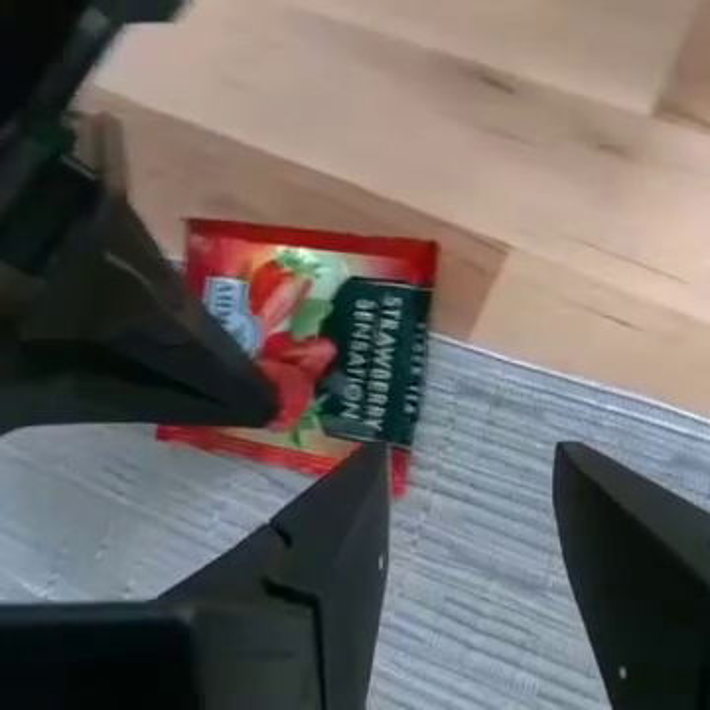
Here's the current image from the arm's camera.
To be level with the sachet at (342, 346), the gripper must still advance 7 cm.
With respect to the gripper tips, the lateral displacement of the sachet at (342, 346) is 3 cm left.
